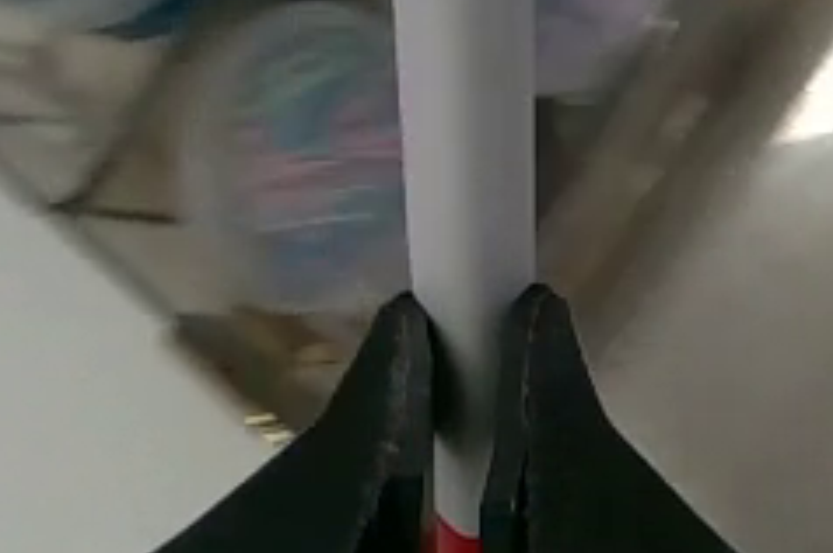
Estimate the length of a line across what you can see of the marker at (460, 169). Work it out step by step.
True size ≈ 1.3 cm
Opposite edges: (405, 170), (535, 168)
Size in pixels = √((535 - 405)² + (170 - 168)²) = 130 px
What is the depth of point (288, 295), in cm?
24.7
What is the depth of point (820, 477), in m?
0.267
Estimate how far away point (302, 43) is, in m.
0.256
